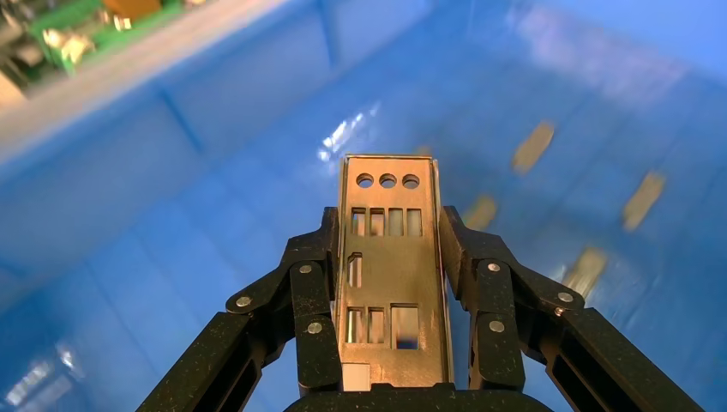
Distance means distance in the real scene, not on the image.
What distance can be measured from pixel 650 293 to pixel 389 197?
129 millimetres

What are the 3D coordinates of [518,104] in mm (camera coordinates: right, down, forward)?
(99, -69, 240)

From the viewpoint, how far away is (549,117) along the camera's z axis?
0.763 feet

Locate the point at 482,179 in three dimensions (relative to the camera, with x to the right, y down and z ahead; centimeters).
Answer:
(6.7, -1.8, 21.3)

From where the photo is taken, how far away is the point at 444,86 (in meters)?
0.254

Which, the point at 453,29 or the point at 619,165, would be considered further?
the point at 453,29

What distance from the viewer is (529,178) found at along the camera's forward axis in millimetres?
211

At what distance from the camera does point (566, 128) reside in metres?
0.227

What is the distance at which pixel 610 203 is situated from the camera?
198 mm

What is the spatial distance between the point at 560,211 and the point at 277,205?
0.155 metres

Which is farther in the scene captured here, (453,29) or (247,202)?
(453,29)

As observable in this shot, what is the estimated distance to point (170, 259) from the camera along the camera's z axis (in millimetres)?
203

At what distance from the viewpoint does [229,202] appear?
219 millimetres

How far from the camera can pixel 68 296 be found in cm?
19.6

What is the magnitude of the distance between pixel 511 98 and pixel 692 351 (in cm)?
16.5

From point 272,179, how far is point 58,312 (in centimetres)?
13.0

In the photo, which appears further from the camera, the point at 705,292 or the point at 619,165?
the point at 619,165
